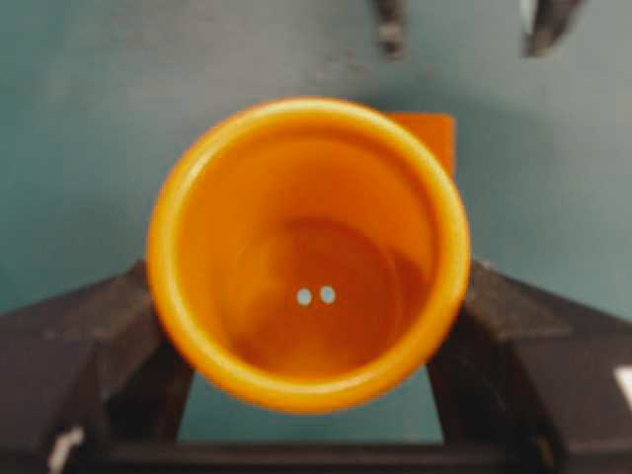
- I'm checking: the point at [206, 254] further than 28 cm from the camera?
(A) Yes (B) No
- B
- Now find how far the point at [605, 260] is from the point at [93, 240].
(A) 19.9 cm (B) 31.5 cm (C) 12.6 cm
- A
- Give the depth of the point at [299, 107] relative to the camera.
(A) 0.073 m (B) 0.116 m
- B
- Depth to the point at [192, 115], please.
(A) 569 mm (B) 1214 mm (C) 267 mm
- C
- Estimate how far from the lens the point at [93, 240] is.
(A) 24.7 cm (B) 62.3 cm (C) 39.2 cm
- A
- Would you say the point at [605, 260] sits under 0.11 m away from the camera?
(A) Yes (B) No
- B
